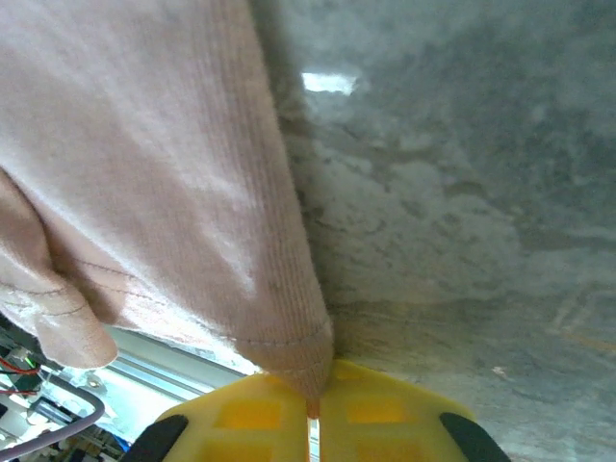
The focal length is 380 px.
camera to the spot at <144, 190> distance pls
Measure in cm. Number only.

6

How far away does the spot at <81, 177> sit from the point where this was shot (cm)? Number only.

6

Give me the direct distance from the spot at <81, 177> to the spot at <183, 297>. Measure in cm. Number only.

3

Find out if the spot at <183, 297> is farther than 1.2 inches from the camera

yes

